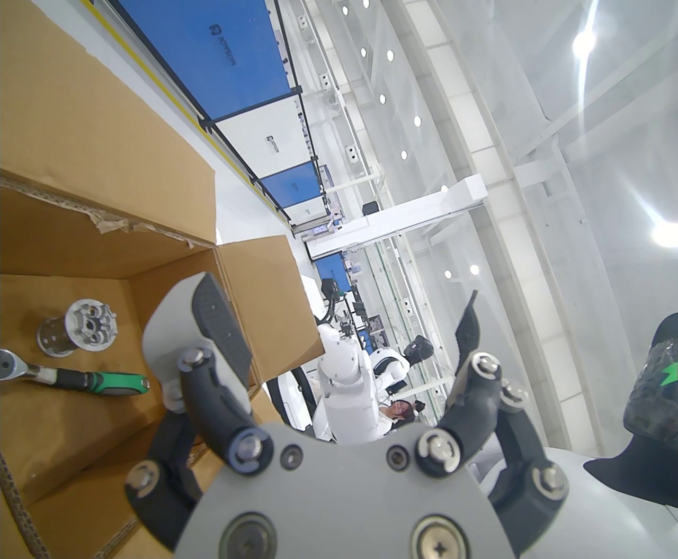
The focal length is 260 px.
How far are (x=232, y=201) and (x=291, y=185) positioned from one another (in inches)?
61.00

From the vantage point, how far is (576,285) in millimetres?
4500

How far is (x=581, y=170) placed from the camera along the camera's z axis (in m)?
3.723

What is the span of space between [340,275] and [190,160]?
257.26 inches

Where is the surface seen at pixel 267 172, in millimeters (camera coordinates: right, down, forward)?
(-1189, -1595, 3757)

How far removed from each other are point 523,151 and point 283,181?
432.8 centimetres

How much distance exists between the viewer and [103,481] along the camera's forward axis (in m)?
0.208

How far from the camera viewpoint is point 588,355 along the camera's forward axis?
4662 mm

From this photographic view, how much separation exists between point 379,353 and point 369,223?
15.084ft

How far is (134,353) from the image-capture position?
0.355 meters

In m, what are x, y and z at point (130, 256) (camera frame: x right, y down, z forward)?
(-0.273, -0.028, 0.307)

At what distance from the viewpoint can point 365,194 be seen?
7.283 meters

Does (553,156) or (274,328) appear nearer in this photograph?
(274,328)

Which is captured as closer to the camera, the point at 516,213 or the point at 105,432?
the point at 105,432

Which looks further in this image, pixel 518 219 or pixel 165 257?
pixel 518 219

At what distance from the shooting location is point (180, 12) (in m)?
1.619

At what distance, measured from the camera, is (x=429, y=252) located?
7.364 metres

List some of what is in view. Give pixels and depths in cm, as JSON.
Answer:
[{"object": "ratchet wrench", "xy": [80, 377], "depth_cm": 25.7}]
